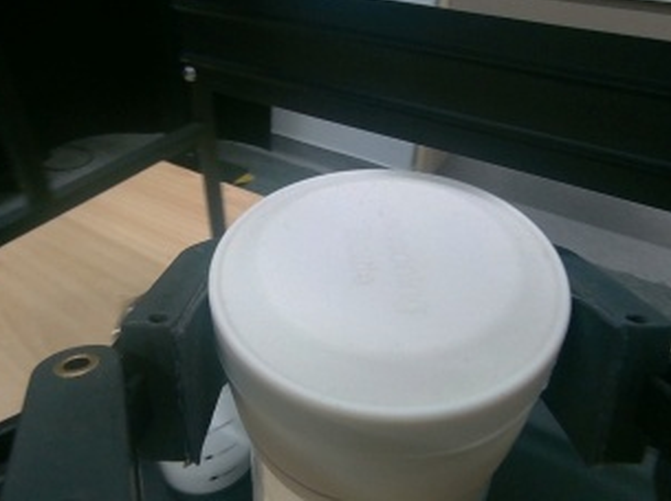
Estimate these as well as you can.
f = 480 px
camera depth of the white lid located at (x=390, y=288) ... 76 millimetres
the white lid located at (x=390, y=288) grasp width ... 56 millimetres
